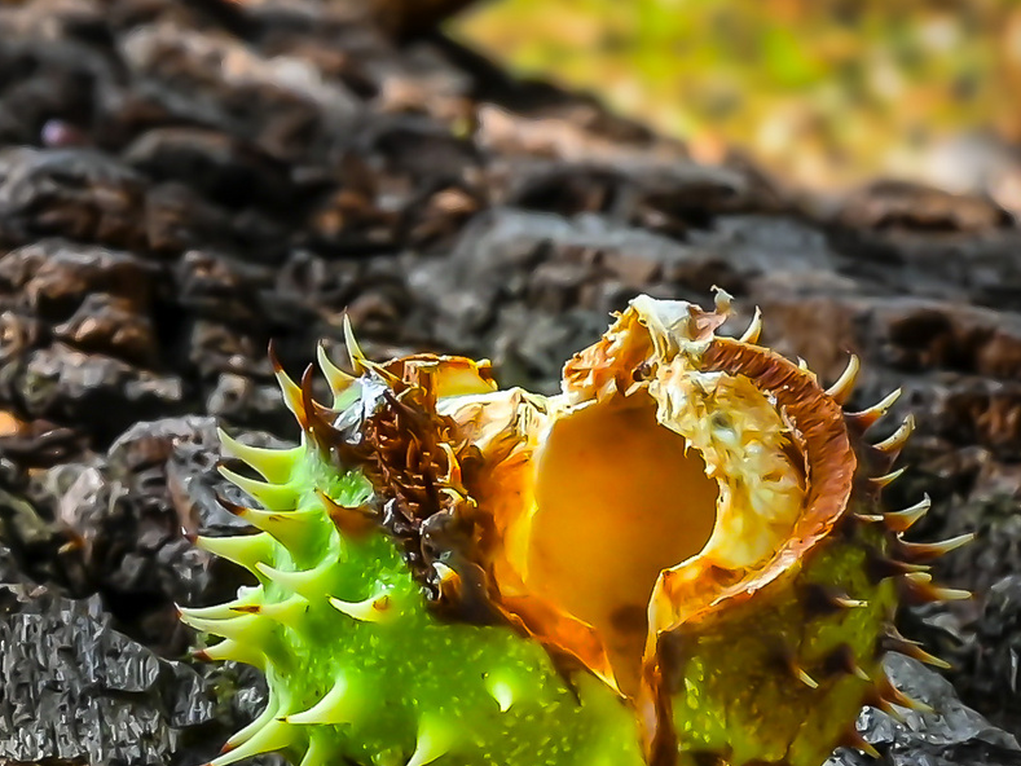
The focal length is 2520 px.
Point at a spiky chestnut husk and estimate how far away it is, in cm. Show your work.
Location: (567, 611)
Edge pixels: (225, 747), (922, 507)
Size in pixels = sqrt((922 - 225)^2 + (747 - 507)^2) = 737 px
Physical size: about 5.6 cm
Depth = focal length * physical size / size in pixels = 2520 * 5.6 / 737 = 19.1 cm
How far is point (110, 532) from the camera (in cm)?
24.8
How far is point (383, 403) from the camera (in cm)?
19.5
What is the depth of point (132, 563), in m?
0.245
